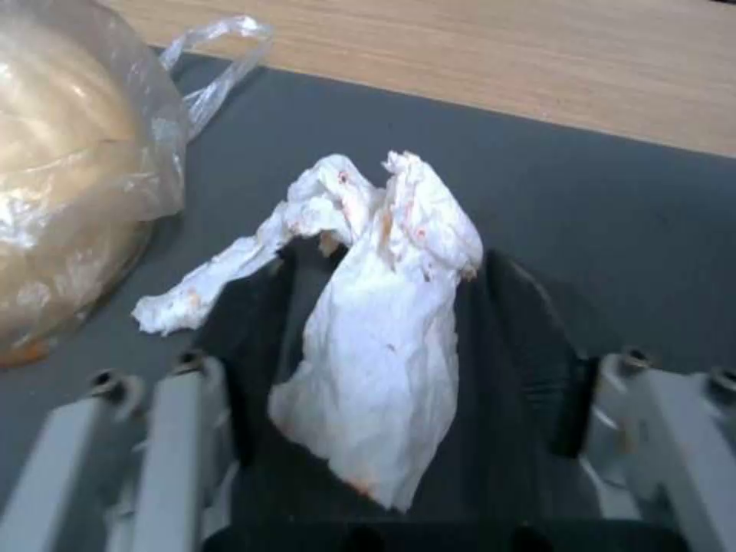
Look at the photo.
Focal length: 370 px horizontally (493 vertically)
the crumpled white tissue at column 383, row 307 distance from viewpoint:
93mm
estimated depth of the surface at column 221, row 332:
86mm
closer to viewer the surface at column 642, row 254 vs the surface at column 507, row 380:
the surface at column 507, row 380
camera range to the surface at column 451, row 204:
112mm
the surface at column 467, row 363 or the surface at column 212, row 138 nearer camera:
the surface at column 467, row 363
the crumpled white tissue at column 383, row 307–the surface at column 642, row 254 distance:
124mm
